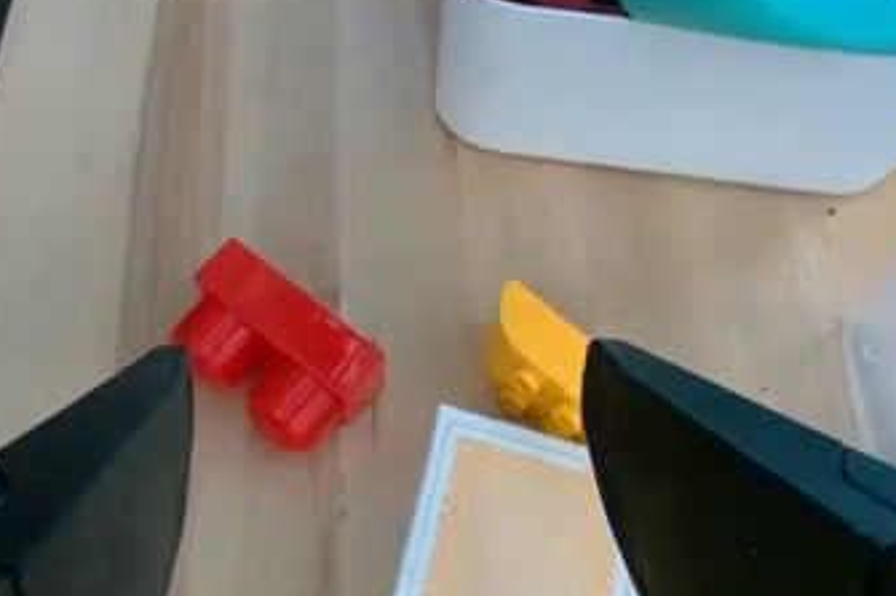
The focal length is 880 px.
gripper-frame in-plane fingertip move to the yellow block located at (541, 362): 5.4 centimeters to the right, 6.9 centimeters down
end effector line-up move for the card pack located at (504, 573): 3.9 centimeters to the right, 11.5 centimeters down
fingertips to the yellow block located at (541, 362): 16.3 centimeters
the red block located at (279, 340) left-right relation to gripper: Left
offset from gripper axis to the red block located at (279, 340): 2.4 centimeters to the left, 6.2 centimeters down
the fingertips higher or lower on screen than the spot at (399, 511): Higher
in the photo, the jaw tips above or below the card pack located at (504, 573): Above
